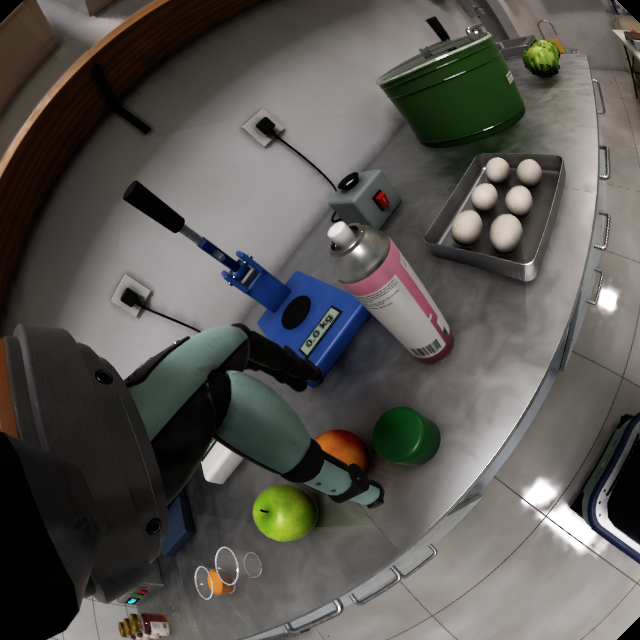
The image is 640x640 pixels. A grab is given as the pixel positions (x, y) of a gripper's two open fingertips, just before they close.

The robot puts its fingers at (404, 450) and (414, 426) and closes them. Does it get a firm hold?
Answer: No

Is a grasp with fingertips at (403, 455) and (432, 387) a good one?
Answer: No

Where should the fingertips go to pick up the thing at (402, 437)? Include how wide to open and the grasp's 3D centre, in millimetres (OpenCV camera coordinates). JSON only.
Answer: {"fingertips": [[395, 472], [423, 404]], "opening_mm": 75, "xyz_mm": [90, 119, 235]}

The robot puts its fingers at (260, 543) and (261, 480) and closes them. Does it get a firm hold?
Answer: No

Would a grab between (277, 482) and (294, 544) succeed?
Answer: Yes

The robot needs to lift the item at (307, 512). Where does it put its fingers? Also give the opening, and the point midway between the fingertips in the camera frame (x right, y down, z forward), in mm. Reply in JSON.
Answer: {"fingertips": [[285, 478], [285, 547]], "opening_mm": 90, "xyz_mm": [-40, 226, 248]}

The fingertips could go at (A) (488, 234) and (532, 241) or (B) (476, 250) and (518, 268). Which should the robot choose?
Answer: A

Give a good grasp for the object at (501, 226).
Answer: [[489, 237], [528, 247]]

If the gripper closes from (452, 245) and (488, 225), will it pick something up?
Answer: Yes

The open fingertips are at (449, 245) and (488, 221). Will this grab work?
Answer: Yes

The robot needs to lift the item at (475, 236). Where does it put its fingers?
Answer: [[448, 243], [491, 225]]

